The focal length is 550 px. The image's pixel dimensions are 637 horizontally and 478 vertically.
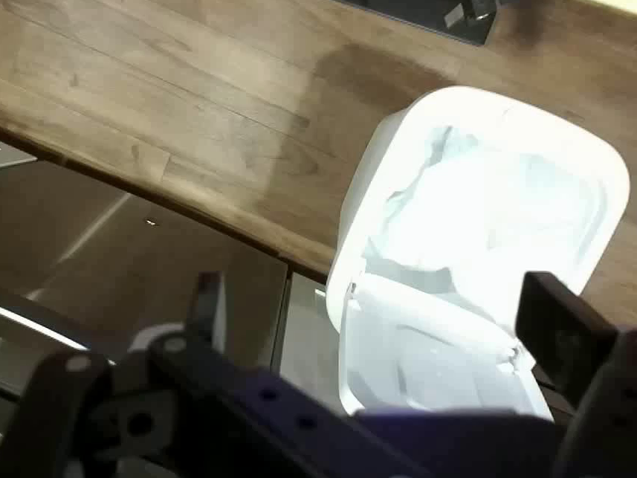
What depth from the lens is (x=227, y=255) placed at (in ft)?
3.740

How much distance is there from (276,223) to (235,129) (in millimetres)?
244

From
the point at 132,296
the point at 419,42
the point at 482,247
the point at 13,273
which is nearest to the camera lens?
the point at 13,273

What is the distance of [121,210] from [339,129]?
52.5 cm

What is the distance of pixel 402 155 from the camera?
77.3 centimetres

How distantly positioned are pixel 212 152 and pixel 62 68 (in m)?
0.401

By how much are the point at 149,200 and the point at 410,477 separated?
1.295 m

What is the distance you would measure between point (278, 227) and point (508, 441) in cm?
125.1

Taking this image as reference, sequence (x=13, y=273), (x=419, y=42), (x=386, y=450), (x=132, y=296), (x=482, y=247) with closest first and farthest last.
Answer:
(x=386, y=450) → (x=13, y=273) → (x=132, y=296) → (x=482, y=247) → (x=419, y=42)

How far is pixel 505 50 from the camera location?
1.227 meters

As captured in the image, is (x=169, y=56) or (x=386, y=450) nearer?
(x=386, y=450)

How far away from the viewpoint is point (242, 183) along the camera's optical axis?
1309mm

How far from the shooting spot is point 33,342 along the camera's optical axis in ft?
1.774

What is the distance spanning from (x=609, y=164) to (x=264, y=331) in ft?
1.757

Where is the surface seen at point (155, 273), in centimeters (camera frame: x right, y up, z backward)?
(-26.4, -5.7, -86.5)

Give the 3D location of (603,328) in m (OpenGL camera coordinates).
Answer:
(0.065, -0.021, -0.132)

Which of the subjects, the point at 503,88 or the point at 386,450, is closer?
the point at 386,450

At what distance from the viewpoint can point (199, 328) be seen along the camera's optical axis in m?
0.125

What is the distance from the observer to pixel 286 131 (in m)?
1.276

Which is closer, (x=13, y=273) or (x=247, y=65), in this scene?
(x=13, y=273)

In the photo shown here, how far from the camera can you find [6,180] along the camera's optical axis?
96.4 centimetres

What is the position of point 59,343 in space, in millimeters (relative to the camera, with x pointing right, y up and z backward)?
(-273, -111, -553)

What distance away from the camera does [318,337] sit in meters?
0.936
